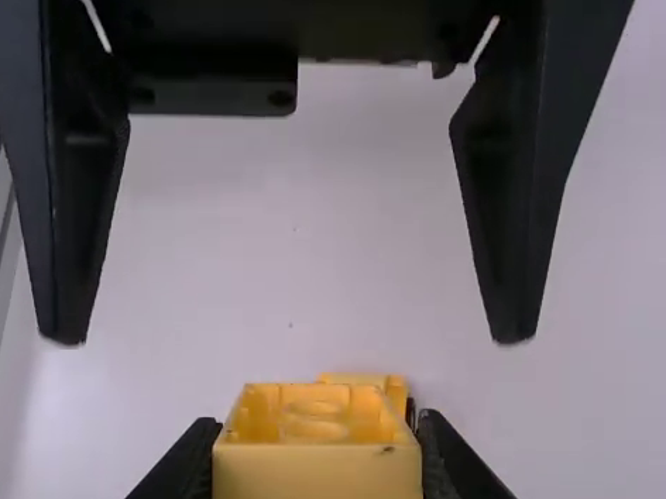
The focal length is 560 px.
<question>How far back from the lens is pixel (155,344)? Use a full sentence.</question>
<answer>Looking through the camera, pixel (155,344) is about 37.2 cm away.</answer>
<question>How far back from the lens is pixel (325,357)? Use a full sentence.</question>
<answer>Looking through the camera, pixel (325,357) is about 34.5 cm away.</answer>
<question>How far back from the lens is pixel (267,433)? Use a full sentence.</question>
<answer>Looking through the camera, pixel (267,433) is about 9.3 cm away.</answer>
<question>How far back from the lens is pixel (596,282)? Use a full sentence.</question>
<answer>Looking through the camera, pixel (596,282) is about 32.7 cm away.</answer>
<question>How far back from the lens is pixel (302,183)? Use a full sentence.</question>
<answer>Looking through the camera, pixel (302,183) is about 39.4 cm away.</answer>
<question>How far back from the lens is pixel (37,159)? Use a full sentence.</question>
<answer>Looking through the camera, pixel (37,159) is about 10.2 cm away.</answer>
